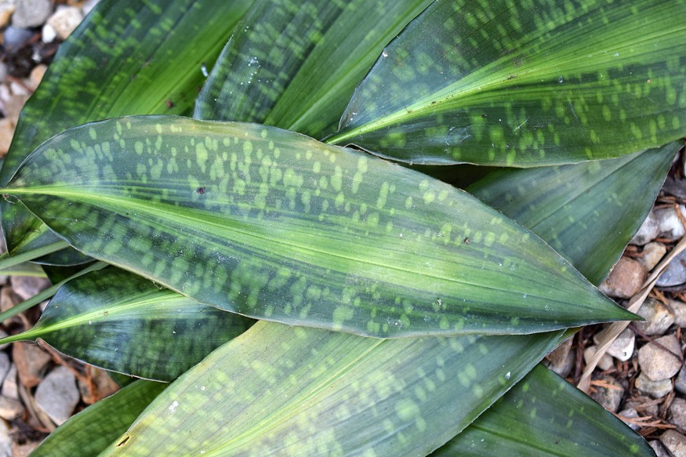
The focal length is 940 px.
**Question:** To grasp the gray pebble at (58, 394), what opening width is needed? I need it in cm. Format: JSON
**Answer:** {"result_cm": 2.7}

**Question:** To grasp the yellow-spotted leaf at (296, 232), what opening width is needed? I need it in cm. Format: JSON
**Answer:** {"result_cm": 8.8}

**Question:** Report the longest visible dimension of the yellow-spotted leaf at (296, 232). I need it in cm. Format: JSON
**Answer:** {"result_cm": 30.0}

